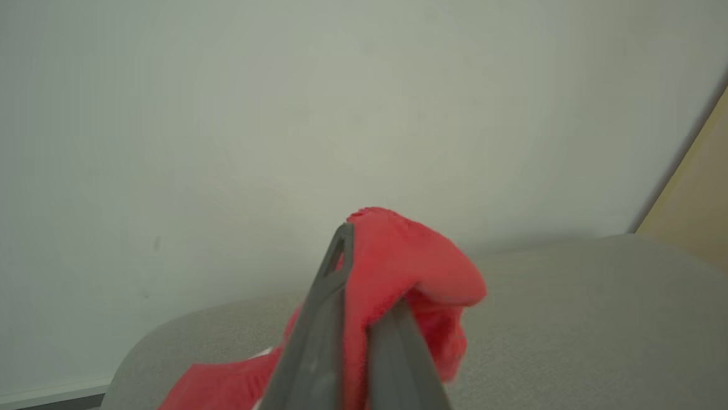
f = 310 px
Q1. Find the distance between the spot at x=33, y=366 and the spot at x=664, y=357.
(A) 858 millimetres
(B) 1231 millimetres
(C) 2535 millimetres
(D) 1766 millimetres
A1. A

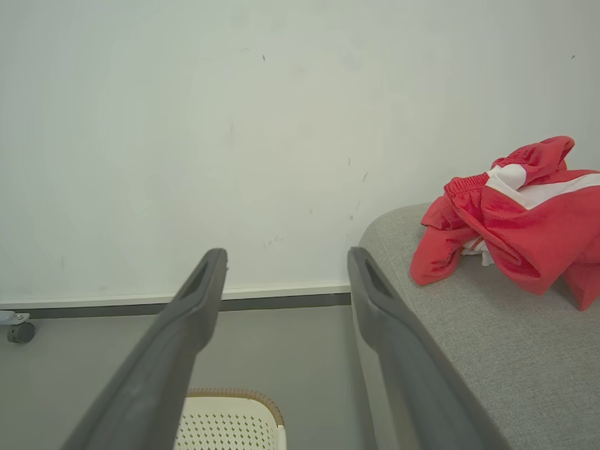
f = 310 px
Q2. Find the distance between the spot at x=10, y=415 and the spot at x=142, y=112.
(A) 2890 millimetres
(B) 714 millimetres
(C) 1436 millimetres
A2. B

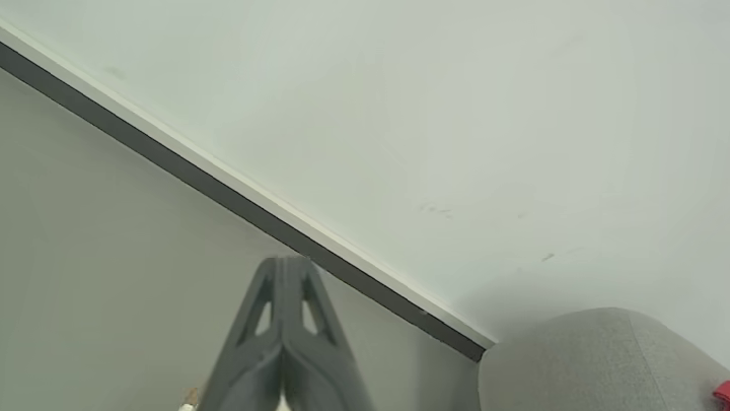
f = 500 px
Q3. Find the distance between the spot at x=81, y=398 and the spot at x=143, y=340.
(A) 100 millimetres
(B) 25 millimetres
(C) 12 millimetres
(D) 50 millimetres
A3. A

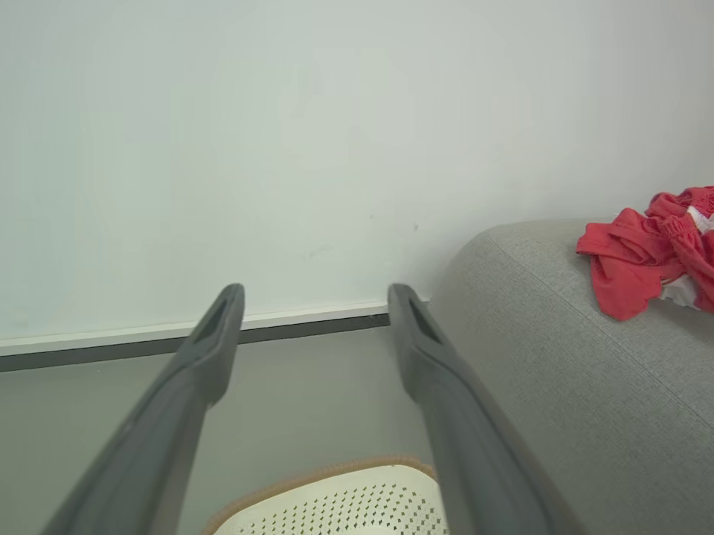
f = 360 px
Q4. Find the distance between the spot at x=271, y=391 and the spot at x=637, y=158.
(A) 418 millimetres
(B) 914 millimetres
(C) 1351 millimetres
(D) 618 millimetres
A4. B

